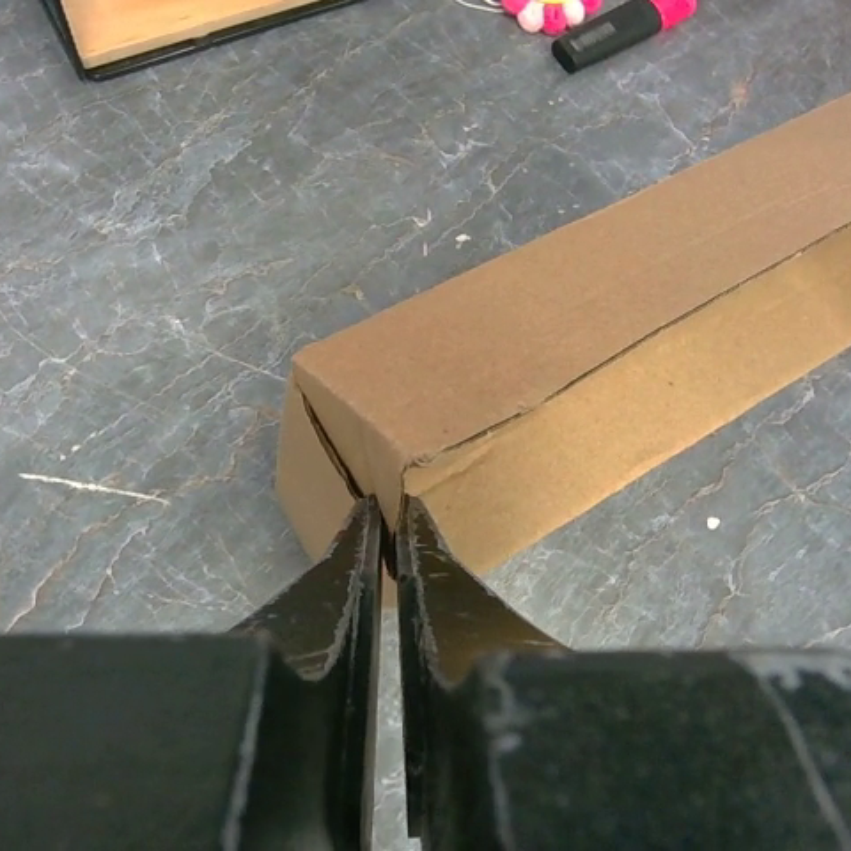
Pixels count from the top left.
Would a move to the left bring the gripper in line with the pink highlighter at 607,45?
=> no
does the tool need to go right to center on the box at 513,394
=> yes
how much further forward from the jaw tips to the pink highlighter at 607,45
Use millimetres.
=> around 376 mm
